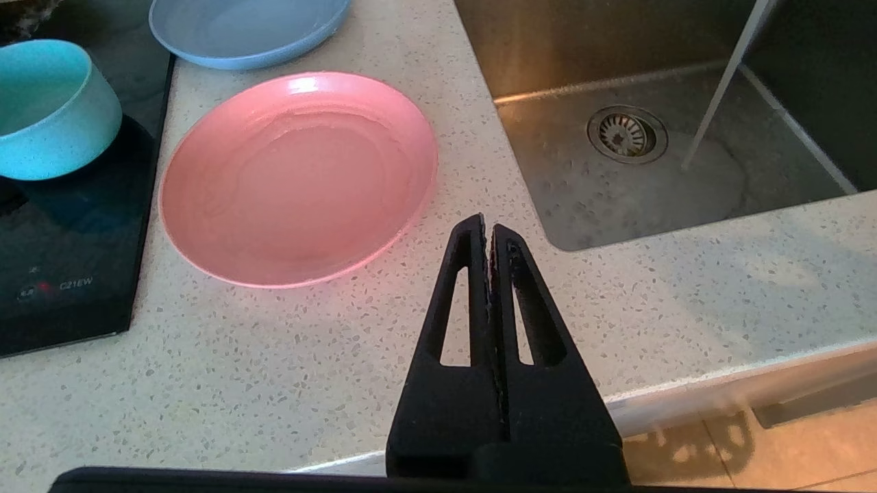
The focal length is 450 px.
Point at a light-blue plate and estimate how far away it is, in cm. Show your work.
Position in the image: (247, 30)
Opposite edges: (153, 35), (331, 35)
Size in the image = 331 − 153 = 178 px
Physical size ≈ 16.6 cm
Depth = focal length × physical size / size in the image = 450 × 16.6 / 178 = 42.0 cm
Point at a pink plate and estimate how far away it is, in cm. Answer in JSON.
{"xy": [297, 174], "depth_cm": 35.0}
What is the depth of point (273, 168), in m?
0.354
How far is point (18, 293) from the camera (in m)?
0.309
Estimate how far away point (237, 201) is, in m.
0.336
